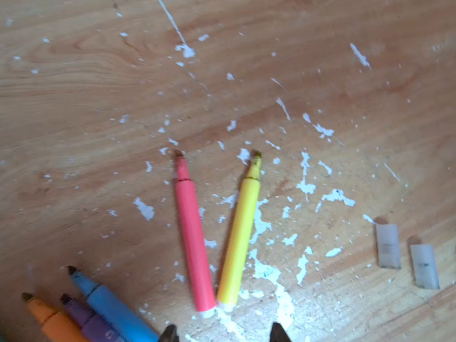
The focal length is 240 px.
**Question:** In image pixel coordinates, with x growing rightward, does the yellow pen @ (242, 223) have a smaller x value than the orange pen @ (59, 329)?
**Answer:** No

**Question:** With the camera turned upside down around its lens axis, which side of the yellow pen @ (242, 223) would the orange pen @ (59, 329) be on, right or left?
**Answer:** Right

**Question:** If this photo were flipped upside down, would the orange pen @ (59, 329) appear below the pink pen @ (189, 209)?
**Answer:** No

